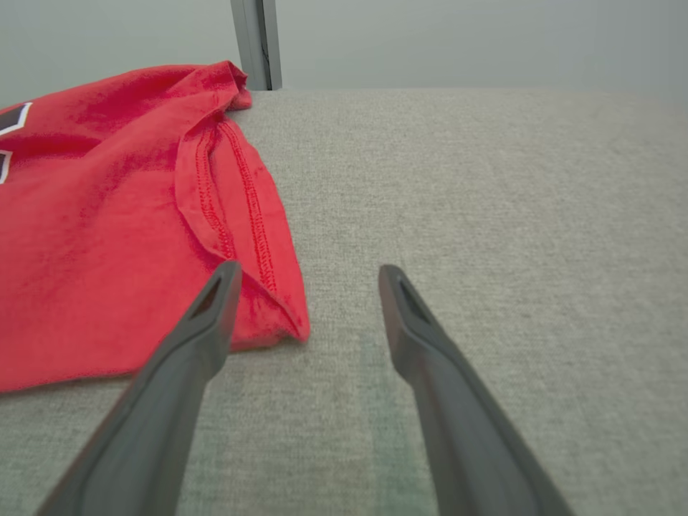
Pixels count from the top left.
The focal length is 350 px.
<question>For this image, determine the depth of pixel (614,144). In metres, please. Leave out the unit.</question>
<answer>0.237</answer>
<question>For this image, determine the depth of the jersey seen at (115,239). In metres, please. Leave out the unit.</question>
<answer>0.143</answer>
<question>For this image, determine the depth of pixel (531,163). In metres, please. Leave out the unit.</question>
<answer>0.215</answer>
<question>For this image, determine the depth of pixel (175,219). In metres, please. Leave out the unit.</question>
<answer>0.156</answer>
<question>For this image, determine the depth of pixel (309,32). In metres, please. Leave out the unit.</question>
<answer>0.511</answer>
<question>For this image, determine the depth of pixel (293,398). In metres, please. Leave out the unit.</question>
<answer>0.115</answer>
